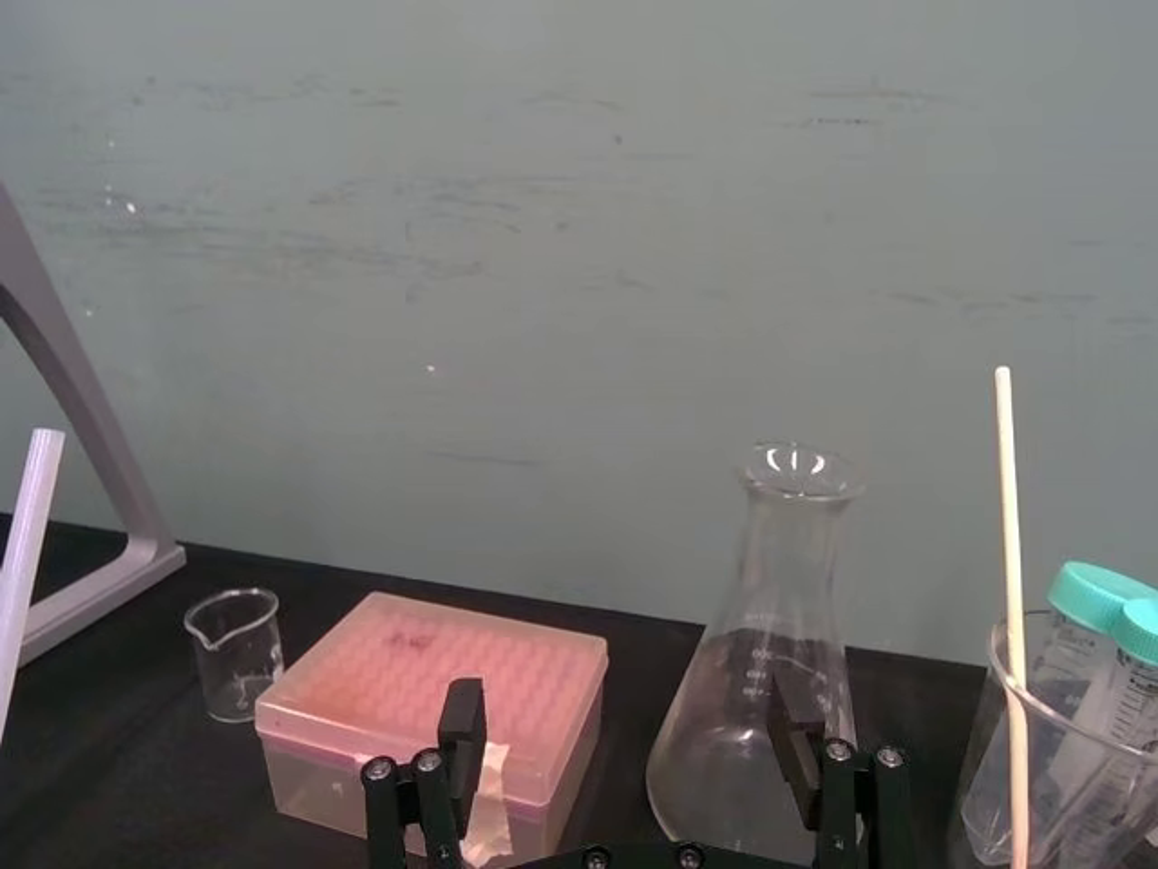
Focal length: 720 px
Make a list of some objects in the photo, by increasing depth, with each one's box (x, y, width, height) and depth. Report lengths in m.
white plastic rod: [0, 429, 65, 311], 0.156 m
small glass beaker: [946, 612, 212, 257], 0.218 m
glass Erlenmeyer flask: [646, 444, 215, 421], 0.255 m
pink pipette tip box: [255, 594, 353, 271], 0.277 m
small glass beaker: [185, 588, 99, 134], 0.308 m
white plastic stand: [0, 185, 185, 479], 0.337 m

